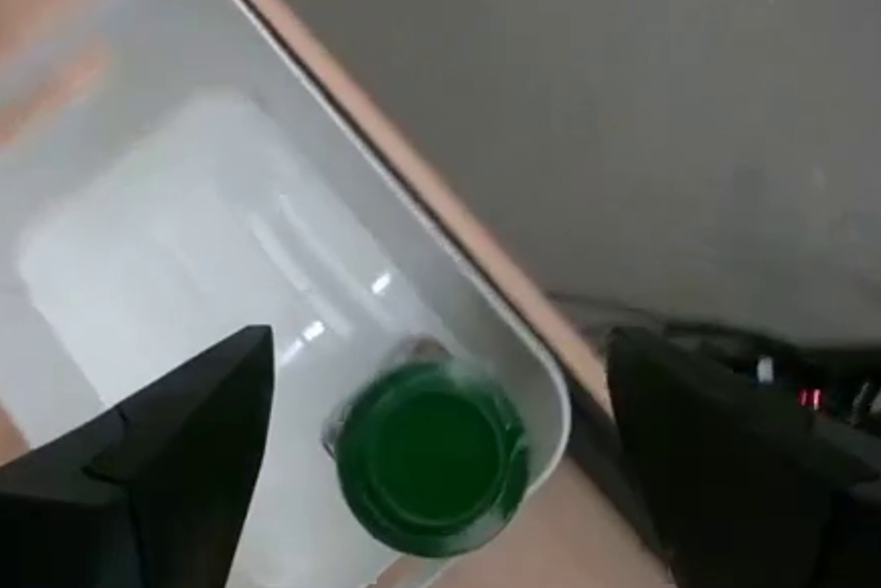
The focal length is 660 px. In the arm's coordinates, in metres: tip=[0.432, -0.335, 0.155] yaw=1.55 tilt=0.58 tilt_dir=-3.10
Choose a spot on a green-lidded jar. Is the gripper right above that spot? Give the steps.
Green-lidded jar: pixel (432, 449)
Spot straight below the gripper: (431, 361)
Gap right in the picture ≈ -0.001 m
Gap up in the picture ≈ -0.020 m
Picture right, in the arm's axes = (cos(yaw), sin(yaw)) = (cos(1.55), sin(1.55)) = (0.021, 1.000)
Picture up, in the arm's axes = (-sin(yaw), cos(yaw)) = (-1.000, 0.021)
Move = gap right × picture right + gap up × picture up = -0.001 × (0.021, 1.000) + (-0.020) × (-1.000, 0.021) = (0.020, -0.001) m
New position = tip + move = (0.432, -0.335) + (0.020, -0.001) = (0.452, -0.336) m
Length of the move = √(0.020² + (-0.001)²) = 0.02002 m
Lined up (within 0.02 m)? 0.02002 ≥ 0.02, so no
